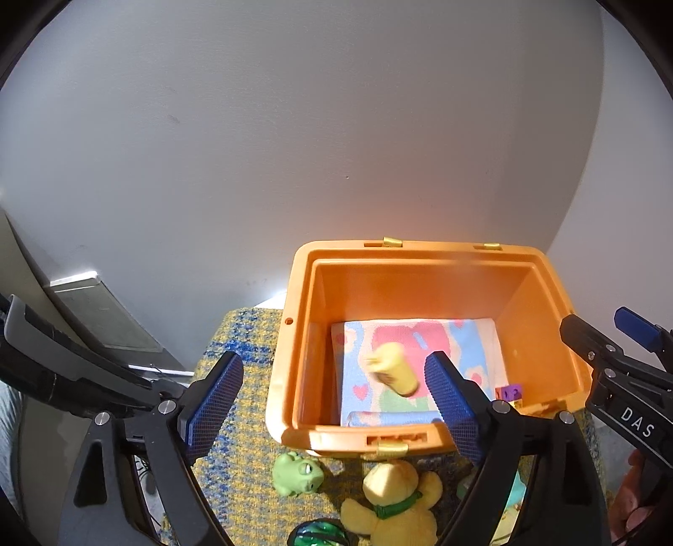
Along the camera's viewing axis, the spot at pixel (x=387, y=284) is 0.271 metres out.
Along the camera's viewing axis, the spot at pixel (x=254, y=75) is 0.179 metres out.
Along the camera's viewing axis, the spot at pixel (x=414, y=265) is 0.248 metres out.
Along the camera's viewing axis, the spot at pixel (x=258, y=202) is 0.289 metres out.
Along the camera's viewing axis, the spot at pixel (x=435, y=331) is 0.303 metres out.
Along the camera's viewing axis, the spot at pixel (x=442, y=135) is 0.232 metres out.
